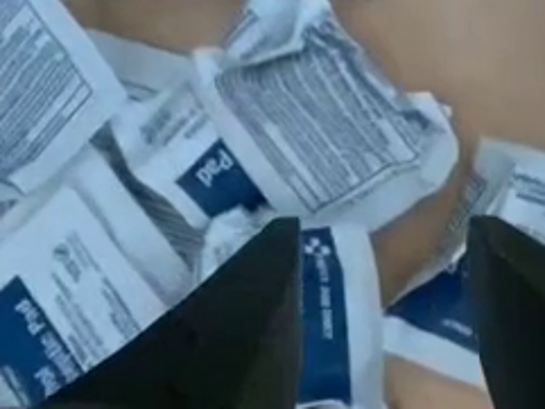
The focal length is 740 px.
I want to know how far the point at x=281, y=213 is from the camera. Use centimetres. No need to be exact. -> Approximately 15 centimetres
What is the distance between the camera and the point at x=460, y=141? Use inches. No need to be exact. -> Approximately 6 inches
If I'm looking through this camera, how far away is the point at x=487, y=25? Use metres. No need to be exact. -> Approximately 0.14 metres
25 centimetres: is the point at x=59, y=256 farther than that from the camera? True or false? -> False
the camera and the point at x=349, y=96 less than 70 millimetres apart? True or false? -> False
